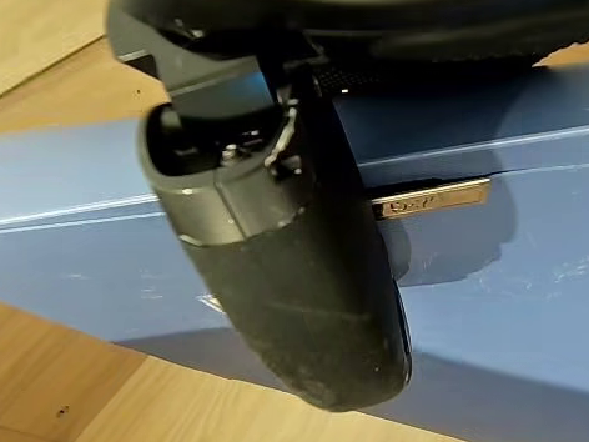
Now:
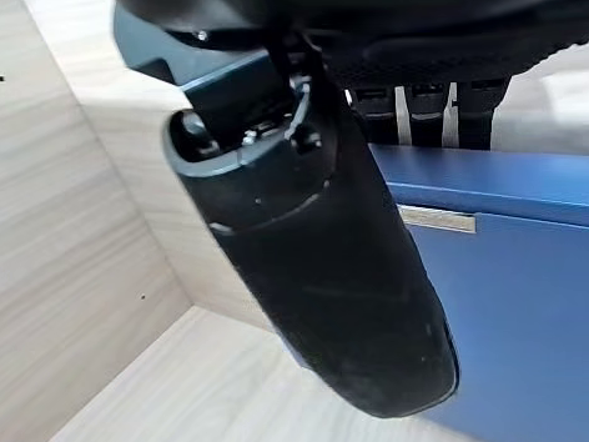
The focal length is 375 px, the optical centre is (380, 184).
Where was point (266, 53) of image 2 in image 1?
on the gripper
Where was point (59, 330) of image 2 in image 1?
hidden
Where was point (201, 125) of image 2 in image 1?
on the gripper
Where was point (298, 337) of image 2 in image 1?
on the gripper
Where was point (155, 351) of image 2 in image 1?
hidden
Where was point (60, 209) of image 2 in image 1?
hidden
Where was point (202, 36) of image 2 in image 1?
on the gripper
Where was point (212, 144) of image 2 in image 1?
on the gripper
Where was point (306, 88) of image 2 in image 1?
on the gripper
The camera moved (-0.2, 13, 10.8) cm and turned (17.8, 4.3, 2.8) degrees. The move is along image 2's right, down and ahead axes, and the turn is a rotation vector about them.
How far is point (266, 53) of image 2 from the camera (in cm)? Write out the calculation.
Same point in image 1: it moves with the camera, so can't triangulate
Estimated depth ≈ 5.6 cm
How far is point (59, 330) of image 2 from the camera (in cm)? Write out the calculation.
Same point in image 1: hidden, so can't triangulate
Estimated depth ≈ 36.0 cm
